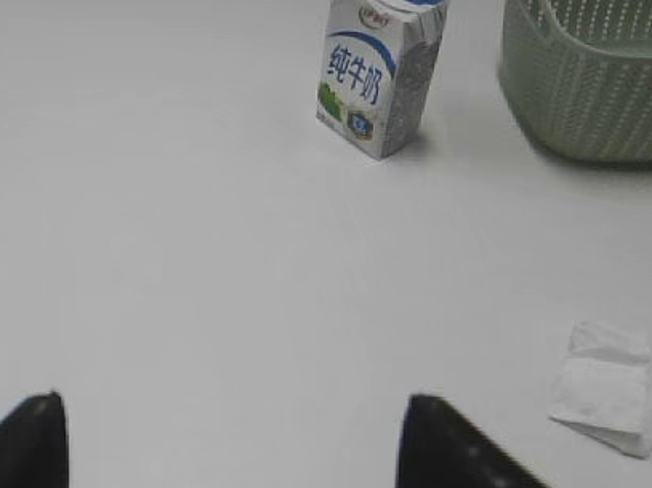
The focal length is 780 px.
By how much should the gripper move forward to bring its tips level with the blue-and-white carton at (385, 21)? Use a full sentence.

In the gripper's forward direction, the gap from the tips to the blue-and-white carton measures 15 inches.

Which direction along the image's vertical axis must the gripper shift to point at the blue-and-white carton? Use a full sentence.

For the fingers to point right at the blue-and-white carton, the wrist-cam view says move up.

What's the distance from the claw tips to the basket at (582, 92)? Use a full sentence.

From the end effector fingertips to the basket it is 17 inches.

